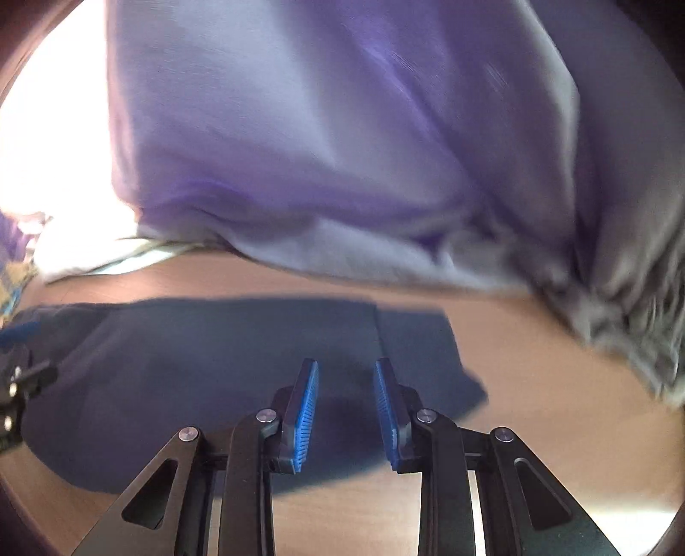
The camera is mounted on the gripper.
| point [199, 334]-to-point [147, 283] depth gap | 5.7cm |
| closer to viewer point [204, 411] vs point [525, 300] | point [204, 411] |
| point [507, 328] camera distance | 19.4cm |
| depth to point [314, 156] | 16.3cm |
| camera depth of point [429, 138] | 18.0cm |
